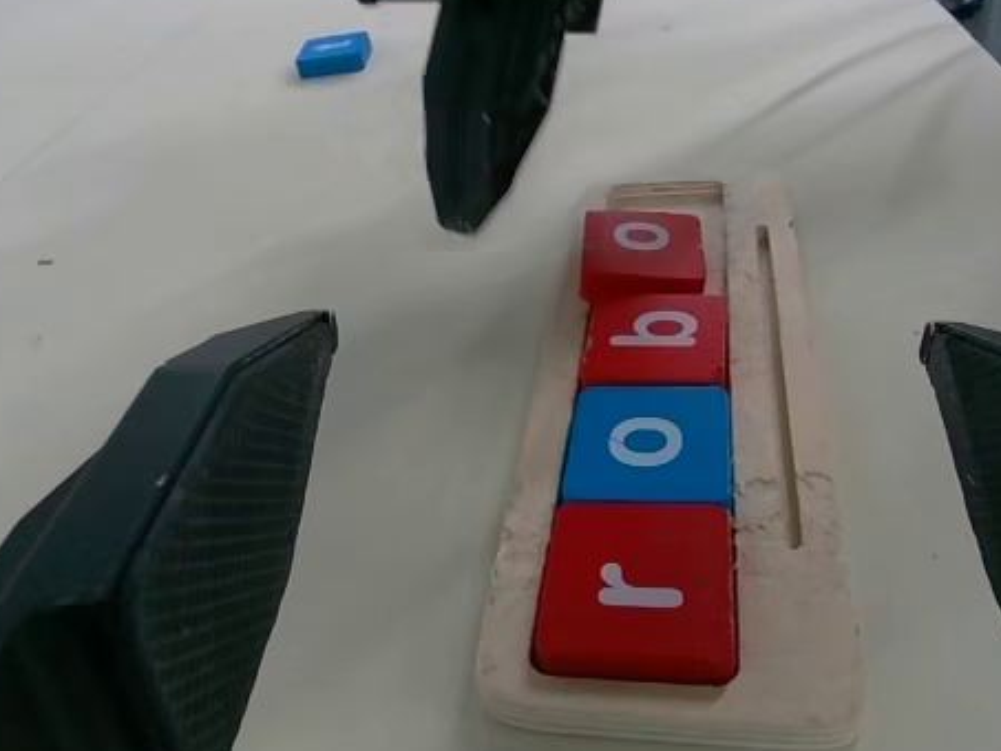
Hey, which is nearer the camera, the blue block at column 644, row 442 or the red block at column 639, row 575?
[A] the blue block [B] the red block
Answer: B
